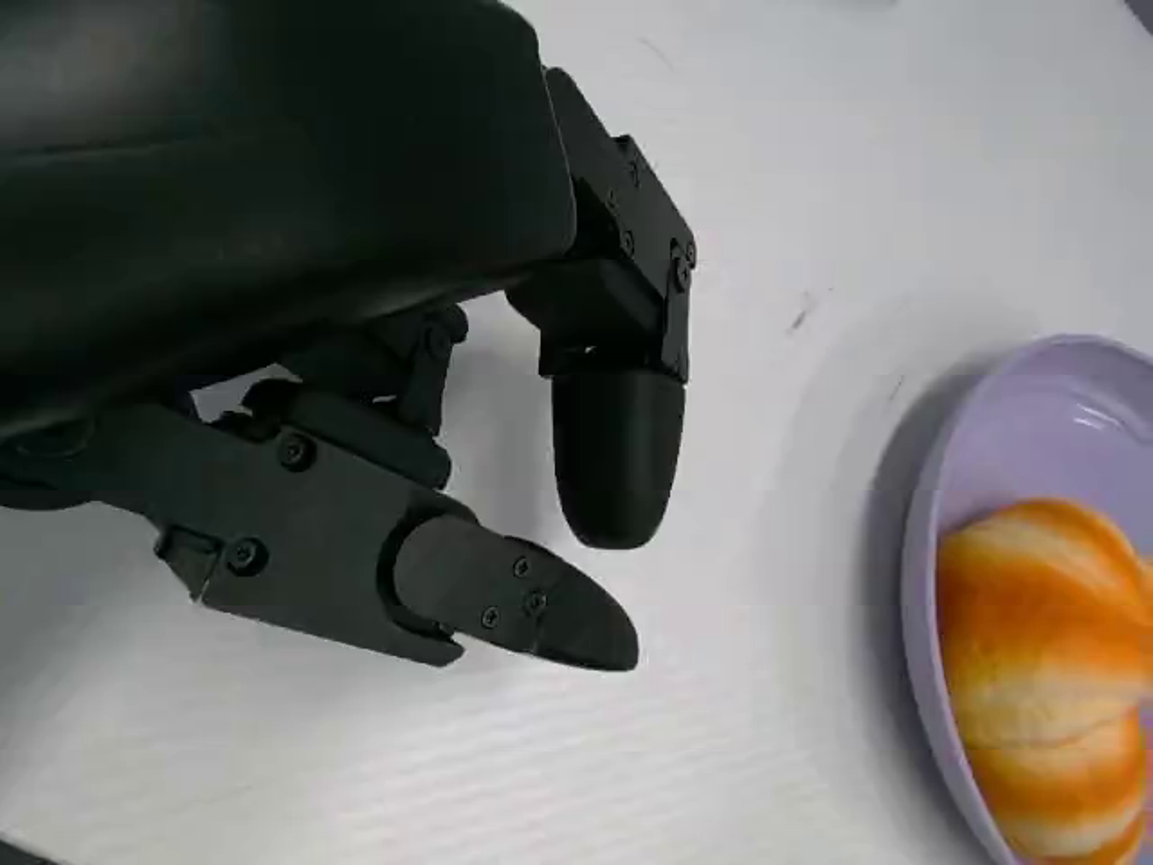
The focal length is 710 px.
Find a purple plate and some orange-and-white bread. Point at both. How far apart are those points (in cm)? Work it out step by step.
Purple plate: pixel (1058, 422), depth ~ 27.4 cm
Orange-and-white bread: pixel (1042, 602), depth ~ 19.9 cm
Difference in the image plane ~ 7.6 cm
Depth difference = 27.4 - 19.9 = 7.5 cm
Straight-line distance = sqrt(difference in the image plane**2 + depth difference**2) = sqrt(7.6**2 + 7.5**2) = 10.7 cm
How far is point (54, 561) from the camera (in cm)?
15.0
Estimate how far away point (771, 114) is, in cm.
24.6
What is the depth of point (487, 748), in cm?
17.5
